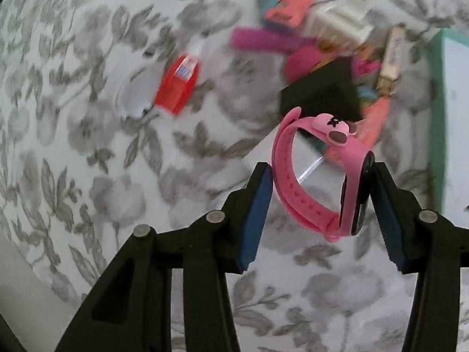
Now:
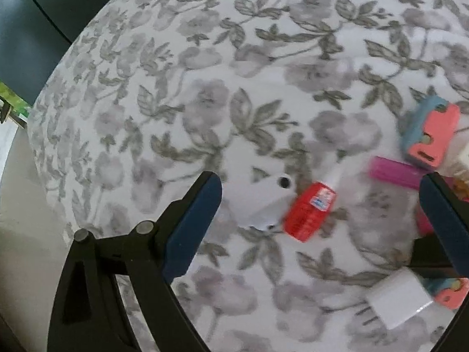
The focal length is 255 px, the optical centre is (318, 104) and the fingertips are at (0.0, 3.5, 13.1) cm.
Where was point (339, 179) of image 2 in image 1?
[201, 49]
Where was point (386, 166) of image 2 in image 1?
[246, 34]
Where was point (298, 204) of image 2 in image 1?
[164, 78]
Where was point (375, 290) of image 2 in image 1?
[251, 152]
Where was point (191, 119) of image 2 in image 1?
[80, 44]
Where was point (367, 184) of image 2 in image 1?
[231, 54]
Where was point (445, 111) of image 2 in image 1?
out of view
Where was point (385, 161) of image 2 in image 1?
[245, 30]
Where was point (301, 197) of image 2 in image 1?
[167, 72]
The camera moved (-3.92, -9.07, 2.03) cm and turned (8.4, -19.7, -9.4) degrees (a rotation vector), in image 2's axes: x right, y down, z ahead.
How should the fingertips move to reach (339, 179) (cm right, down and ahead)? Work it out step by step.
Match in image 1: (201, 49)
Lens distortion: too large to triangulate
Depth ≈ 21.2 cm
Right of the camera ≈ 1.8 cm
Down from the camera ≈ 6.5 cm
Offset = (right, down, depth) − fingertips = (1.8, 6.5, 21.2) − (0.0, 3.5, 13.1) = (1.8, 3.0, 8.1) cm
Between the fingers? no
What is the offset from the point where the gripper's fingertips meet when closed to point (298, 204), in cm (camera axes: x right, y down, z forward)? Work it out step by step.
Match in image 1: (164, 78)
Lens distortion: too large to triangulate
Depth ≈ 19.8 cm
Right of the camera ≈ -1.6 cm
Down from the camera ≈ 8.3 cm
Offset = (right, down, depth) − fingertips = (-1.6, 8.3, 19.8) − (0.0, 3.5, 13.1) = (-1.6, 4.8, 6.7) cm
Between the fingers? no
